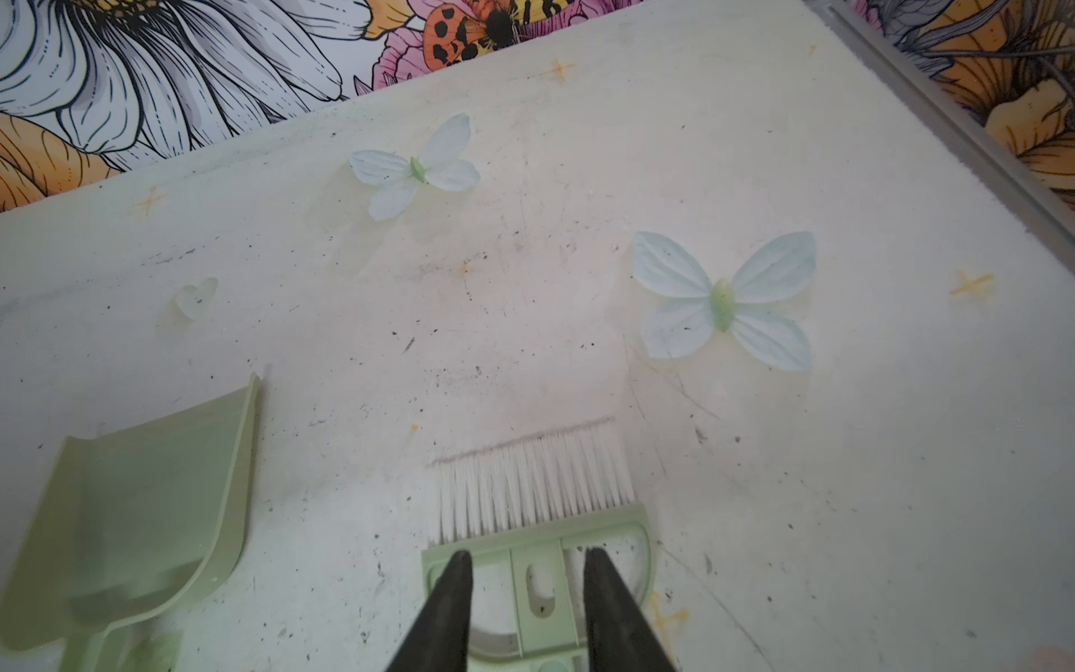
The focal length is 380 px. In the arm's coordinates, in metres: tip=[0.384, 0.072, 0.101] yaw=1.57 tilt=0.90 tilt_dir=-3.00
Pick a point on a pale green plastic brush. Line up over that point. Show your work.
Pale green plastic brush: pixel (532, 500)
Spot straight below the gripper: (556, 553)
Error right in the image ≈ -0.011 m
Error up in the image ≈ 0.023 m
Image right, in the arm's axes = (cos(yaw), sin(yaw)) = (cos(1.57), sin(1.57)) = (0.001, 1.000)
Image up, in the arm's axes = (-sin(yaw), cos(yaw)) = (-1.000, 0.001)
Move = error right × image right + error up × image up = -0.011 × (0.001, 1.000) + 0.023 × (-1.000, 0.001) = (-0.023, -0.011) m
New position = tip + move = (0.384, 0.072) + (-0.023, -0.011) = (0.361, 0.061) m
Distance to move = √((-0.023)² + (-0.011)²) = 0.025 m
Lined up to begin with (within 0.02 m)? 0.025 ≥ 0.02, so no
